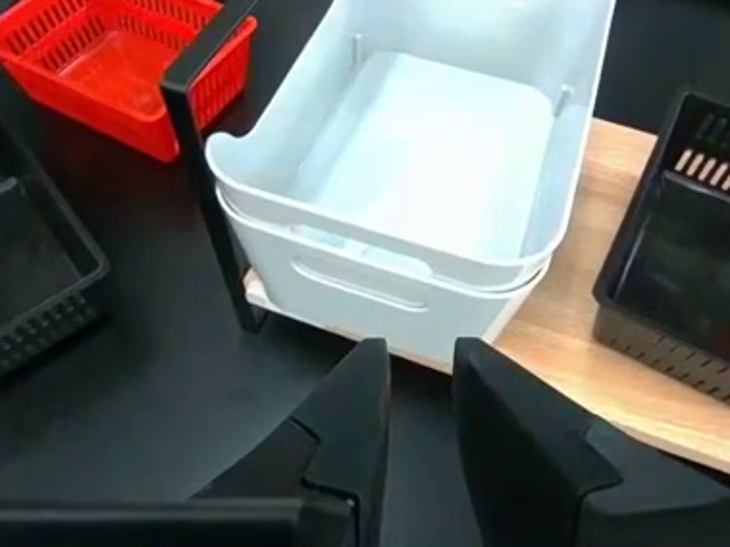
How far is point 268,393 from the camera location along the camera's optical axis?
1.138ft

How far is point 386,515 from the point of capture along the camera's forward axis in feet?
1.030

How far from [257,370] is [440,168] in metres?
0.151

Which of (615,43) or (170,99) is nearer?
(170,99)

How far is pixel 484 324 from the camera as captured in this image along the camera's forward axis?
0.254m

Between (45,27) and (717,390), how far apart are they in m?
0.478

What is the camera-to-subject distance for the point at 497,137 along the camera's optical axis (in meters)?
0.356

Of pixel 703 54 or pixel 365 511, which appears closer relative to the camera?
pixel 365 511

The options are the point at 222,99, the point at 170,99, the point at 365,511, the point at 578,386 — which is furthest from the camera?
the point at 222,99

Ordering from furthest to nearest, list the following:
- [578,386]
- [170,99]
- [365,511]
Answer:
[578,386]
[170,99]
[365,511]

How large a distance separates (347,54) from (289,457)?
317 mm

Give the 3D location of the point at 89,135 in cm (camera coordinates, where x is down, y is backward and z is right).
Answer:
(-9.6, -44.5, -19.2)

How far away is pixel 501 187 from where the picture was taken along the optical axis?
1.119ft

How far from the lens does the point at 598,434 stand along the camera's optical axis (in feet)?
0.236

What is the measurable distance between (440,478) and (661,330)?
0.133 metres

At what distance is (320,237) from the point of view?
0.251m

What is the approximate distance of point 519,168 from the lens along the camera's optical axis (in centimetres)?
34.6

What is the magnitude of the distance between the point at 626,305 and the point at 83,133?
37.3cm

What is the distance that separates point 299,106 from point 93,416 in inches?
7.69

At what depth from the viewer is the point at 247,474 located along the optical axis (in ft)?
0.207

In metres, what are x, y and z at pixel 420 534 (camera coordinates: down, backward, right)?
(0.128, -0.310, 0.028)

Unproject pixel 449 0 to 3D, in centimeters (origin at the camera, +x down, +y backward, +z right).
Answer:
(-15.0, -34.6, 4.7)
